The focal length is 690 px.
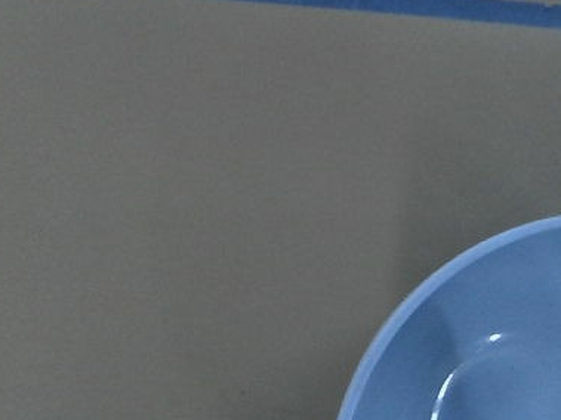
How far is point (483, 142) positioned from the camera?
0.883 feet

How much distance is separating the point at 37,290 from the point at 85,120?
0.066 meters

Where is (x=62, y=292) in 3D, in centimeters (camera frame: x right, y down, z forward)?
(-8.1, 3.1, 26.1)

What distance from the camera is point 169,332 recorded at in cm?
26.2

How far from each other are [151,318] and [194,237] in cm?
3.4

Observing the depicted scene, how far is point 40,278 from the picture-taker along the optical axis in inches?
10.28

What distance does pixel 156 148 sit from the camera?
0.265 metres

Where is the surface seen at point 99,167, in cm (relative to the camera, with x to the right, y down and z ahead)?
(-6.8, -1.6, 26.4)

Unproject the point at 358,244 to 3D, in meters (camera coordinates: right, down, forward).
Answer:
(0.031, 0.014, 0.266)

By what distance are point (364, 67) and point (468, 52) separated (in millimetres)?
43

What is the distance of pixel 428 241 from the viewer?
267mm

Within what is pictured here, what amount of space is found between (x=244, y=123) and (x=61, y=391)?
121 mm

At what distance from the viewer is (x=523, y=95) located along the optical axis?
270mm

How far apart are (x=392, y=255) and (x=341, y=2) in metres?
0.101

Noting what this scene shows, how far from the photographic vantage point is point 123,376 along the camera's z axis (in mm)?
260

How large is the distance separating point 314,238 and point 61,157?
0.331 feet

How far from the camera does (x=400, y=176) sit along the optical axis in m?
0.268

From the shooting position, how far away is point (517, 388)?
0.241 metres
